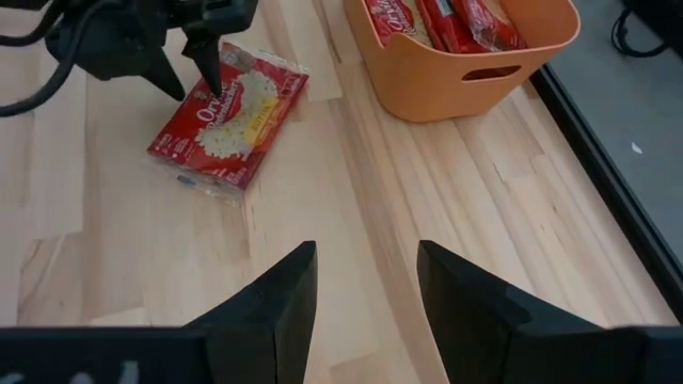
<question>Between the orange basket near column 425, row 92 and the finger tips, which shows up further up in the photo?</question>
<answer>the orange basket near column 425, row 92</answer>
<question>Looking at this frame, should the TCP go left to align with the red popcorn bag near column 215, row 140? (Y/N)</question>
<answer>Y</answer>
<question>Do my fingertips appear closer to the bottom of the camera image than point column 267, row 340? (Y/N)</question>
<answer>N</answer>
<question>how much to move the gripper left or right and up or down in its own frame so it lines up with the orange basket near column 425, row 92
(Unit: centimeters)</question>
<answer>7.3 centimeters to the right, 3.0 centimeters up</answer>
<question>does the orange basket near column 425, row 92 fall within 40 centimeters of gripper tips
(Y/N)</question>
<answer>Y</answer>
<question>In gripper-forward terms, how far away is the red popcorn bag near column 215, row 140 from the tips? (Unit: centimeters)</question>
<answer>23.6 centimeters</answer>
